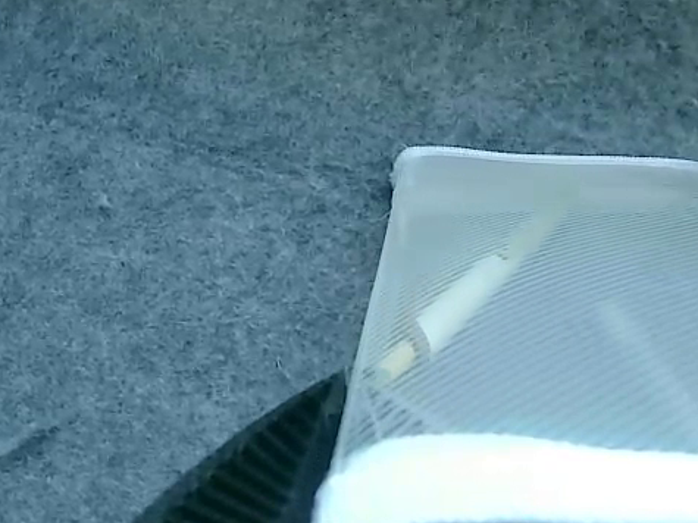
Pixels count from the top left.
Depth of the surface at x=585, y=319 from the viewer? Give it in centimetres. Round it.
Answer: 25 centimetres
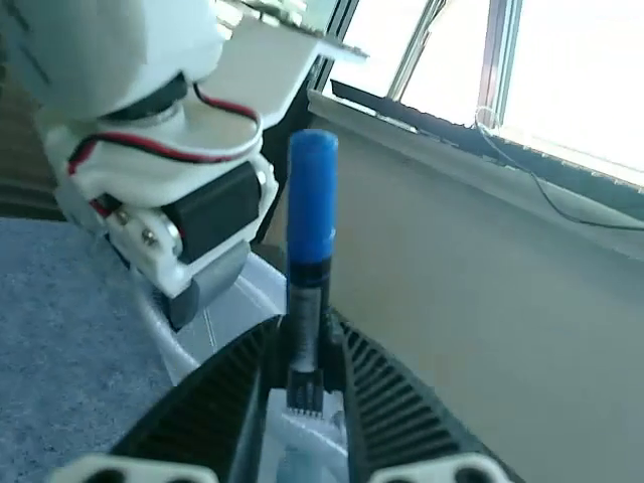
Depth of the surface at x=627, y=322 from the viewer? Give it in centimetres. Round it.
Answer: 39 centimetres
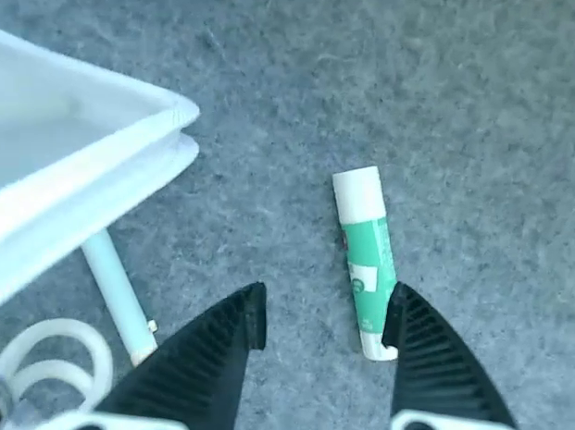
Depth of the surface at x=154, y=113 from the viewer? Give it in centimetres. Round it.
Answer: 19 centimetres
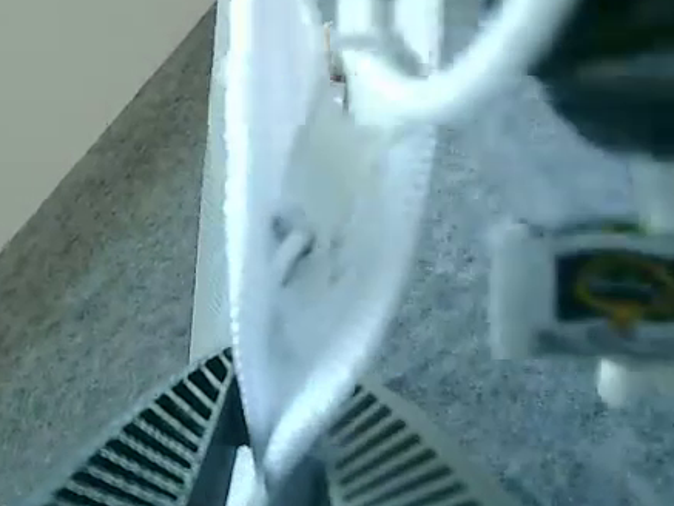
Depth of the surface at x=474, y=188 from the viewer? Give it in centimetres. Round it.
Answer: 29 centimetres
